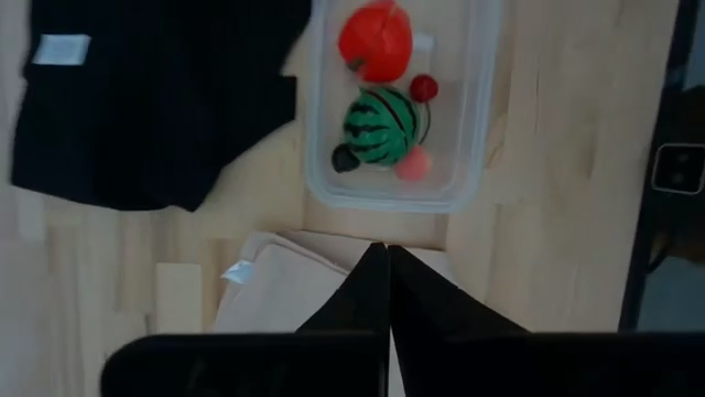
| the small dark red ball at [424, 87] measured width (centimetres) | 2 |
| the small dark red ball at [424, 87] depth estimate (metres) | 0.30 |
